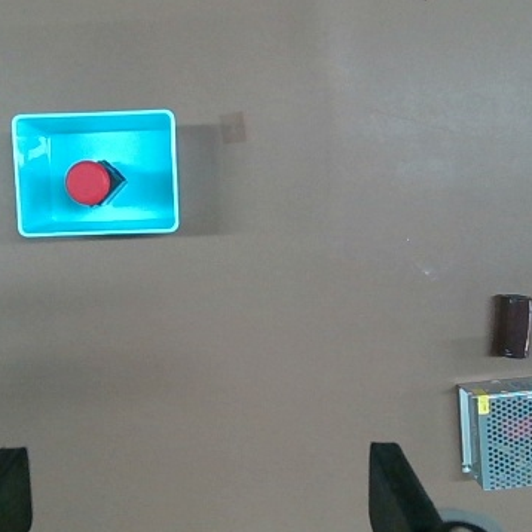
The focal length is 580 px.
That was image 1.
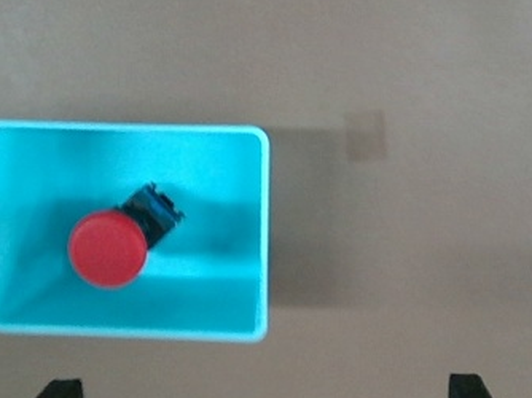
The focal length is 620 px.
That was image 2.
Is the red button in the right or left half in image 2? left
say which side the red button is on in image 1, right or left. left
